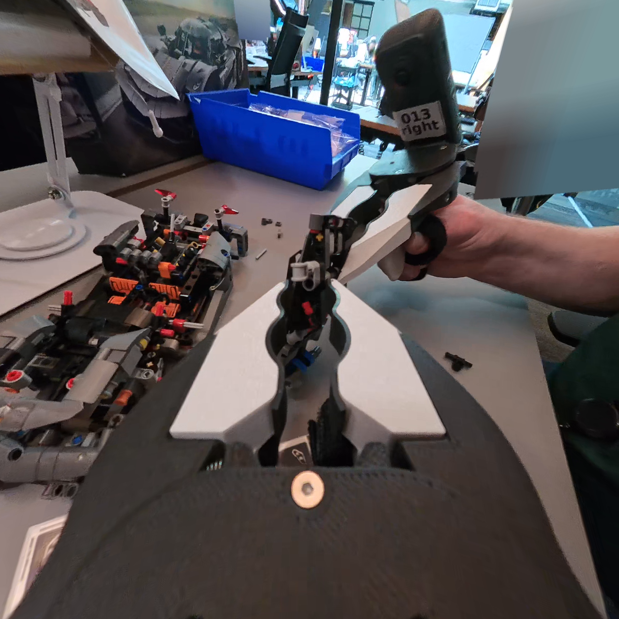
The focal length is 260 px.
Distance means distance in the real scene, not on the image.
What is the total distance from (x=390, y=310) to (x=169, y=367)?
8.82 inches

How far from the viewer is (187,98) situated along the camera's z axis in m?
0.479

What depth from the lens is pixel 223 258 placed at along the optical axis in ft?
0.813

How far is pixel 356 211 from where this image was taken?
0.704ft

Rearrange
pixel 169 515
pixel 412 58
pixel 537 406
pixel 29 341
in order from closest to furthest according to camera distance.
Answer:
pixel 169 515 < pixel 29 341 < pixel 412 58 < pixel 537 406

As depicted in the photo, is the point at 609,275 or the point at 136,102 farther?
the point at 136,102

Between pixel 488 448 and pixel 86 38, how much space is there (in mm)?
412

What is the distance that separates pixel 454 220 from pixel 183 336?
246mm

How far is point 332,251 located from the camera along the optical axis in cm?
15.4

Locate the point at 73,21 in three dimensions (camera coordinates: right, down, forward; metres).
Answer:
(-0.204, -0.248, 0.224)

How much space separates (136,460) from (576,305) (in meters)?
0.411

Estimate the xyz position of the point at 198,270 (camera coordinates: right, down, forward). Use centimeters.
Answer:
(-10.8, -3.7, 25.2)

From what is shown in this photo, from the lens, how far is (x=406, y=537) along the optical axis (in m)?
0.043

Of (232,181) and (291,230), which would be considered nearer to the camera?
(291,230)

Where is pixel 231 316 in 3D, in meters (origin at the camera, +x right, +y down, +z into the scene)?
(-0.076, 0.007, 0.253)

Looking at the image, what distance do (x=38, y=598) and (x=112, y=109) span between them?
539mm

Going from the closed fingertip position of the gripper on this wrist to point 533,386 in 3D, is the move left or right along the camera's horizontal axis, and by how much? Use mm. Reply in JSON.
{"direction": "right", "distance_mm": 209}

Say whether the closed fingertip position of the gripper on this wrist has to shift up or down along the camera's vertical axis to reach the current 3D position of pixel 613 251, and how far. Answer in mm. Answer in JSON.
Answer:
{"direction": "up", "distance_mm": 41}

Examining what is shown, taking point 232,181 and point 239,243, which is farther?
point 232,181

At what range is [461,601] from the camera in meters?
0.037

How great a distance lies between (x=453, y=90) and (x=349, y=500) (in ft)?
0.875

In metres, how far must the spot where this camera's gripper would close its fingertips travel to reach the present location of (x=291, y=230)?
0.254

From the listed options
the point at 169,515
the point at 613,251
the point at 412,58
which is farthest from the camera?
the point at 613,251

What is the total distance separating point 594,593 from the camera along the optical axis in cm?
14.6

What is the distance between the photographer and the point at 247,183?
478mm

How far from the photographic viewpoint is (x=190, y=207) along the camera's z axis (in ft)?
1.280

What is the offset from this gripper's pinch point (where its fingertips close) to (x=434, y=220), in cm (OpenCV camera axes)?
(9.5, -5.2, 4.6)
